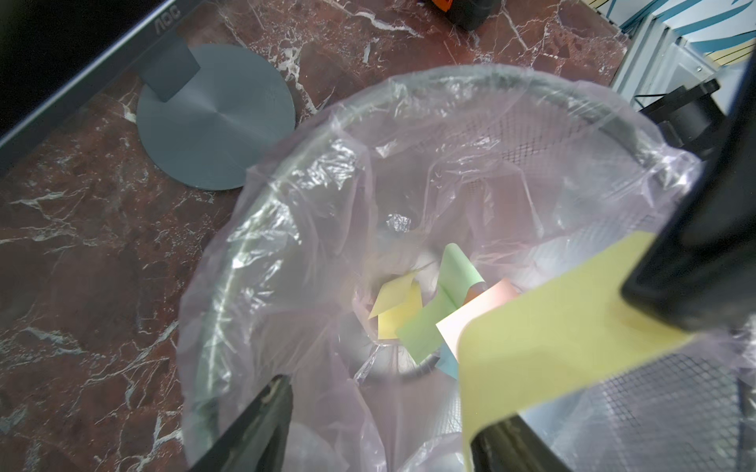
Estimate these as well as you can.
The Euclidean distance from the gripper fingertips to the pink sticky note at [502, 292] is 6.5 inches.
